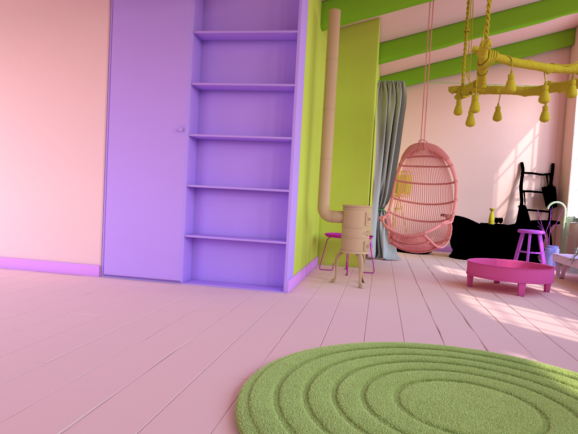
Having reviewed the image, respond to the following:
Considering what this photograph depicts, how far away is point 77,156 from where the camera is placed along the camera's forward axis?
16.0ft

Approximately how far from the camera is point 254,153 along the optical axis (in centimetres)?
478

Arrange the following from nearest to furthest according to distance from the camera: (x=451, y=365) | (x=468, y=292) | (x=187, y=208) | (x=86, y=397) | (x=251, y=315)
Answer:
(x=86, y=397)
(x=451, y=365)
(x=251, y=315)
(x=187, y=208)
(x=468, y=292)

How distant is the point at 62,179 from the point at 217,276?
179 centimetres

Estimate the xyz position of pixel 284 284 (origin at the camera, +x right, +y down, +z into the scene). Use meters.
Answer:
(-0.04, 0.56, 4.54)

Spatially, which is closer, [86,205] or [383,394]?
[383,394]

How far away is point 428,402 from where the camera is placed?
6.77ft

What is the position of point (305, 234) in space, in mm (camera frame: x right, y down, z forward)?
(183, 125, 5492)

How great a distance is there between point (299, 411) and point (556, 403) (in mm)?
1154

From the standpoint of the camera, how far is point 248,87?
15.1 ft

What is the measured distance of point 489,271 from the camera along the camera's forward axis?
5.19 metres

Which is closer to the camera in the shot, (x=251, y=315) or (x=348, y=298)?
(x=251, y=315)

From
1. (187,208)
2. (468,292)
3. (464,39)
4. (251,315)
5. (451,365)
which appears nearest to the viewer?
(451,365)

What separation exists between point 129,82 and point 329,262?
11.1 feet

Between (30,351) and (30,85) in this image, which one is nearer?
(30,351)

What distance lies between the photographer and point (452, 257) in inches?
332

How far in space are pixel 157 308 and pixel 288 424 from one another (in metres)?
2.10

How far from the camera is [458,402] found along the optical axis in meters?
2.09

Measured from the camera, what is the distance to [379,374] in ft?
7.83

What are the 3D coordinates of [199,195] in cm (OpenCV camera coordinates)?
(-88, -27, 490)

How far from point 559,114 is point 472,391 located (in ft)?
27.7

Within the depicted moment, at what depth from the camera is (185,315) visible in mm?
3539

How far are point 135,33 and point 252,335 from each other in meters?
3.17
